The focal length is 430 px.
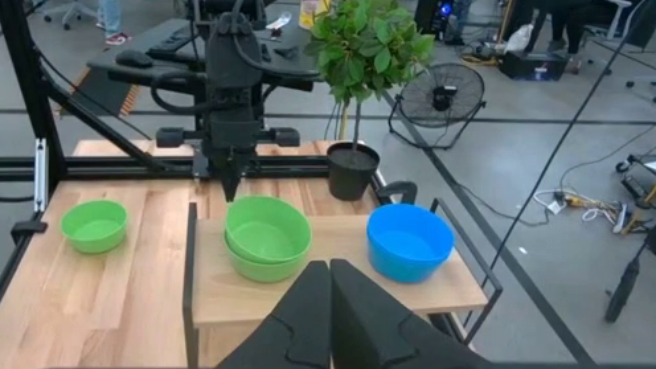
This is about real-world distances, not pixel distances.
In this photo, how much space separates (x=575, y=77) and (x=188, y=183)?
4.730 meters

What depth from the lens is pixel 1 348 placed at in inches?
22.27

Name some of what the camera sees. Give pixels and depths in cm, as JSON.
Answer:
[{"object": "blue mini bowl", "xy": [409, 240], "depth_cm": 63.7}]

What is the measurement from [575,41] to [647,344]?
3.499 metres

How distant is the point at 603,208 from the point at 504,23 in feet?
8.850

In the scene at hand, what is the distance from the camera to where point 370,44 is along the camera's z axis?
74.2 cm

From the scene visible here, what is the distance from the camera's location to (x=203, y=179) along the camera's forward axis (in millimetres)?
974

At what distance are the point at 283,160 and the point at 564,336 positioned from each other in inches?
58.51

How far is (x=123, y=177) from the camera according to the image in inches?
36.79

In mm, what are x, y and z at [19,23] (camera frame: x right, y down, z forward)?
(-543, -285, 715)

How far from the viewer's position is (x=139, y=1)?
454.1cm

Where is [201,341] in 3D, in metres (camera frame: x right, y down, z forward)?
(-0.174, 0.217, 0.566)

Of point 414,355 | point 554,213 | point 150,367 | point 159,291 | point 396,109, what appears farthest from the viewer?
point 396,109

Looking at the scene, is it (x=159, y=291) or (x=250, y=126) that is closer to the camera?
(x=250, y=126)

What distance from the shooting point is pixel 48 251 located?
0.725 m

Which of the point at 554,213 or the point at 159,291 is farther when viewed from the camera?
the point at 554,213

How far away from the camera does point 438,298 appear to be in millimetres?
583

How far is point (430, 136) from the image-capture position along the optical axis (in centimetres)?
313.3
